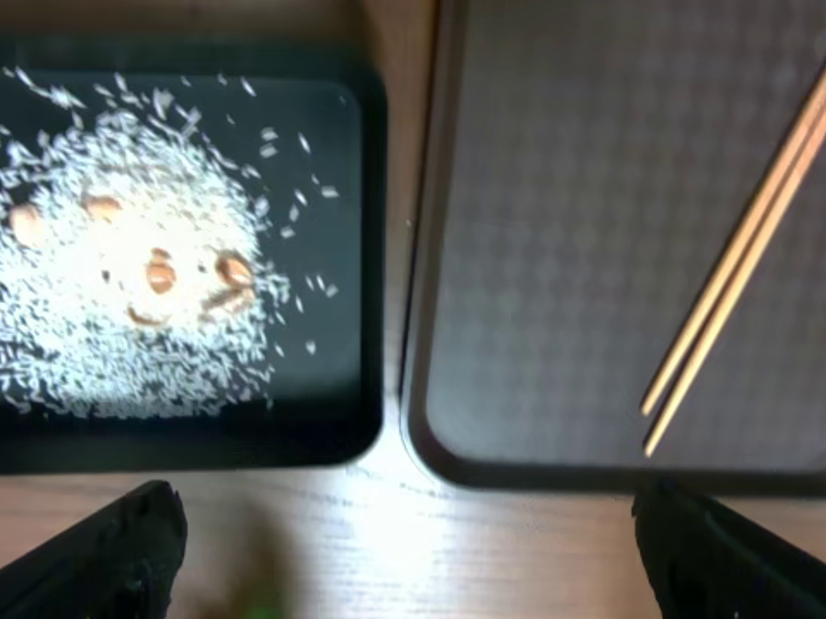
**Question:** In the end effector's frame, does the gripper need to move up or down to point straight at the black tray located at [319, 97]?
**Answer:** up

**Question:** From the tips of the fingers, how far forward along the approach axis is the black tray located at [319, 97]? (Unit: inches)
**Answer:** 8.0 in

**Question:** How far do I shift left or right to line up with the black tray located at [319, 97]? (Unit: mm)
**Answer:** 39 mm to the left

